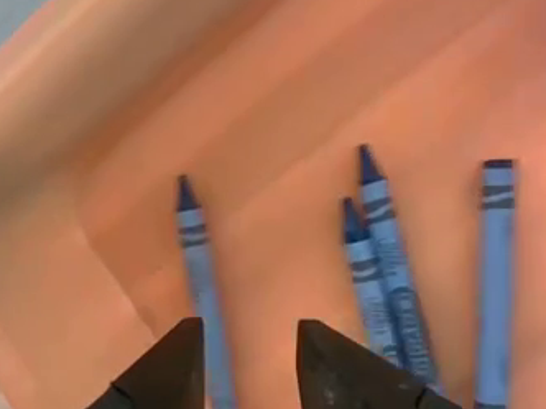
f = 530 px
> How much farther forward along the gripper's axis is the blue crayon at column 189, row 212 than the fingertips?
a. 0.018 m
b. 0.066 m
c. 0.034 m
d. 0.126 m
b
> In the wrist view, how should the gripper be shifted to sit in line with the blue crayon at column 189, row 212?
left 0.015 m and up 0.009 m
